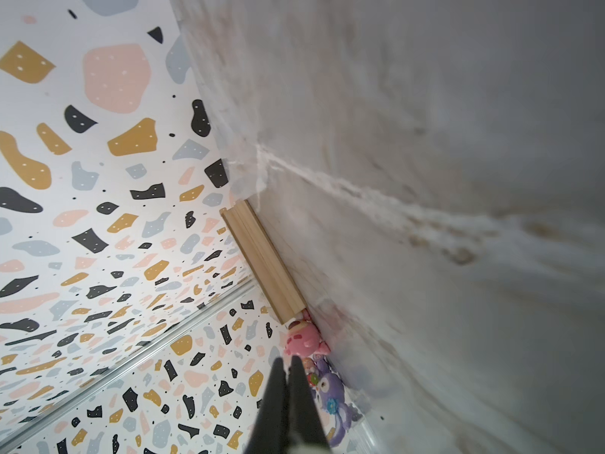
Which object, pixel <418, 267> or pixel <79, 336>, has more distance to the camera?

Pixel <79, 336>, it's more distant.

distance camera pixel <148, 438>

The depth is 69.2 cm.

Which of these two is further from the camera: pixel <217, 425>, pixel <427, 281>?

Pixel <217, 425> sits farther back.

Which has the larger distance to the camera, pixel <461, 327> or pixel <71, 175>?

The more distant is pixel <71, 175>.

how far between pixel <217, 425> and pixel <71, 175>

About 74.6 cm.

